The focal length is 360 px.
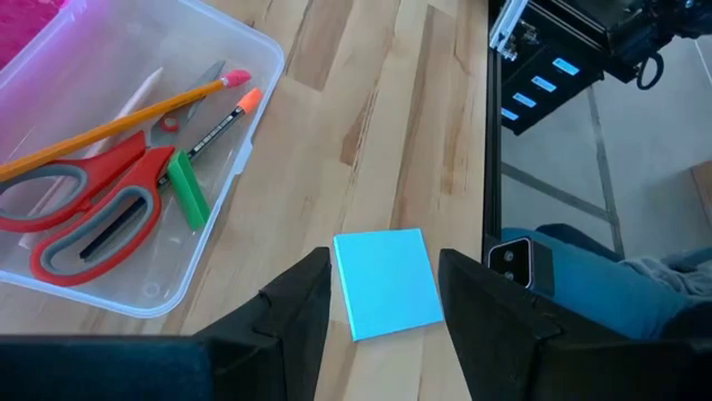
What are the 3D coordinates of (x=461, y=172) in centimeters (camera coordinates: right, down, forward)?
(10.1, -3.1, 35.4)

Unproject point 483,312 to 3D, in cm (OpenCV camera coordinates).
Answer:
(2.7, 2.3, 7.7)

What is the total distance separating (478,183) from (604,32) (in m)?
0.428

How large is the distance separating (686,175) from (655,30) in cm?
246.8

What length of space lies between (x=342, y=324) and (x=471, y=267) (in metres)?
0.176

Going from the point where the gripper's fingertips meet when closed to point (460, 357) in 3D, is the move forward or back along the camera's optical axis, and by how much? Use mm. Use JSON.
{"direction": "back", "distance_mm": 19}

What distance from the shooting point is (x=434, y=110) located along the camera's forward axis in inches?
14.69

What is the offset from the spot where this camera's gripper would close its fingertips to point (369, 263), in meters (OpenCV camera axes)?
(-0.002, 0.026, 0.161)

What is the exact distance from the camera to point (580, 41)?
21.15 inches

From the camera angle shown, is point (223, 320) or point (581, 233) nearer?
point (223, 320)

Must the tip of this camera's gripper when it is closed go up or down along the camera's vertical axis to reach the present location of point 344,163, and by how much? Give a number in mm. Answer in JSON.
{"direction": "up", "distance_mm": 53}

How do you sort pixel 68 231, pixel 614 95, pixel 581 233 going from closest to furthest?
pixel 68 231 < pixel 581 233 < pixel 614 95

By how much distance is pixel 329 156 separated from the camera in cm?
29.9

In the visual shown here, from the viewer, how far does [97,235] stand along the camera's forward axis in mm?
207

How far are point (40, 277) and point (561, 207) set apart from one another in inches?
73.63

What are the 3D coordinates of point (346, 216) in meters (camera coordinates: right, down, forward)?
(-0.009, 0.010, 0.283)

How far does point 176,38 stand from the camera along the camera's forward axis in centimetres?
28.2

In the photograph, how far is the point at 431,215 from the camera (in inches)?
12.48

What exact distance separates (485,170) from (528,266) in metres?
0.128

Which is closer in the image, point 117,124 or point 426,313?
point 117,124

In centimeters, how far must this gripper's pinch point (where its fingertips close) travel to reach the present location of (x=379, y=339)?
16.4

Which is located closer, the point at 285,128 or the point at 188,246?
the point at 188,246

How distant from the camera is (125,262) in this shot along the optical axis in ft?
0.688

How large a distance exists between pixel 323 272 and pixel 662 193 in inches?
106.05

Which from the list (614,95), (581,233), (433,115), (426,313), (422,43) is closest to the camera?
(426,313)

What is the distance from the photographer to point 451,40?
0.435m

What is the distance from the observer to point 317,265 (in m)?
0.091
